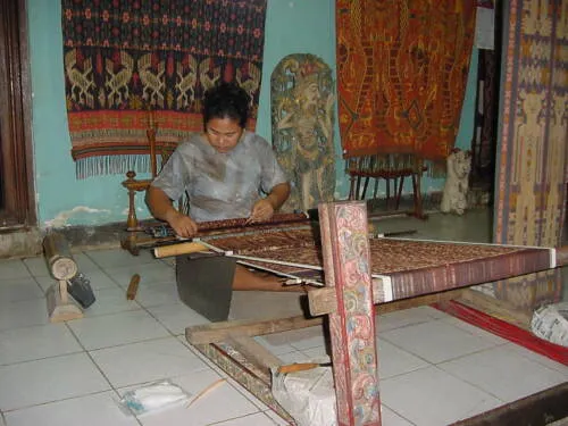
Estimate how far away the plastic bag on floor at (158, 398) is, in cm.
205.3
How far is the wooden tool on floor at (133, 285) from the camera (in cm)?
332.0
